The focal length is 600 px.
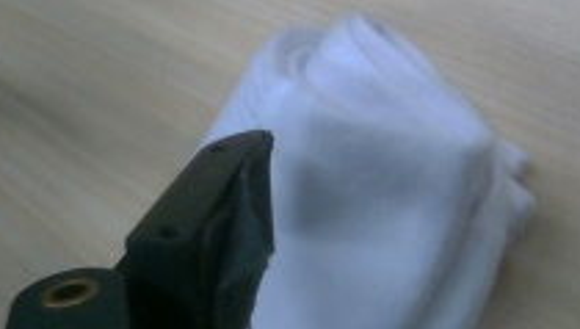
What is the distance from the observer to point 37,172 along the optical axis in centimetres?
21.7

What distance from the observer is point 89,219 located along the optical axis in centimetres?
20.4

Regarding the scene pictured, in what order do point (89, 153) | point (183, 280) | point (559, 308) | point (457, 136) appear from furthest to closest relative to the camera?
point (89, 153)
point (559, 308)
point (457, 136)
point (183, 280)

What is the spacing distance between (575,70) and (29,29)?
7.19 inches

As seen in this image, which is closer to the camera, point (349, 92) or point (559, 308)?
point (349, 92)

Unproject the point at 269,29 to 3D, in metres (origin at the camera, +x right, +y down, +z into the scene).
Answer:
(-0.005, -0.039, 0.172)

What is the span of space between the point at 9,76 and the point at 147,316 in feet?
0.596

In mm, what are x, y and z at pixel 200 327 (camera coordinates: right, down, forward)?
(-10, 18, 70)

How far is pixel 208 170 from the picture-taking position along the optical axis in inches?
3.28

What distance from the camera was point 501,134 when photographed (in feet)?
0.455

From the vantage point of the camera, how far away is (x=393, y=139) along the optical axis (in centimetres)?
9.1

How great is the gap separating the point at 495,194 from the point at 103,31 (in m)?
0.151

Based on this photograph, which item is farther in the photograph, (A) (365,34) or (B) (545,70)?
(B) (545,70)

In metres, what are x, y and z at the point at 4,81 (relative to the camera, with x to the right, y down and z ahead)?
(-0.099, -0.030, 0.227)

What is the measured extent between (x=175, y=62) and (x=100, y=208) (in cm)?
5.3

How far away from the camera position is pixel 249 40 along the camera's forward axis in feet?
0.577

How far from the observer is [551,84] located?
0.133 m

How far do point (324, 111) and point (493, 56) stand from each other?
66 mm

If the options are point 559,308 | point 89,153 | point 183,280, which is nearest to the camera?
point 183,280

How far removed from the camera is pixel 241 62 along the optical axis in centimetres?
17.7

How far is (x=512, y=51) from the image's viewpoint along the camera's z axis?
0.452ft

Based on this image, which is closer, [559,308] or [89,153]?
[559,308]

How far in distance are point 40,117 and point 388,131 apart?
0.525 feet
